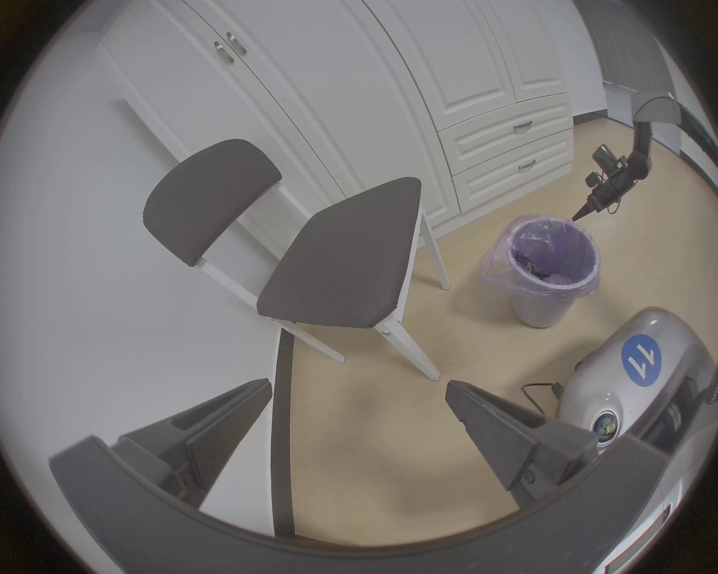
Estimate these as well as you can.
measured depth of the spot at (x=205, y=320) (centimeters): 59.3
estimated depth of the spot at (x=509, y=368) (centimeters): 42.8
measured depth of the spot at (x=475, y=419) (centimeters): 6.1
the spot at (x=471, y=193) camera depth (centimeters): 69.9
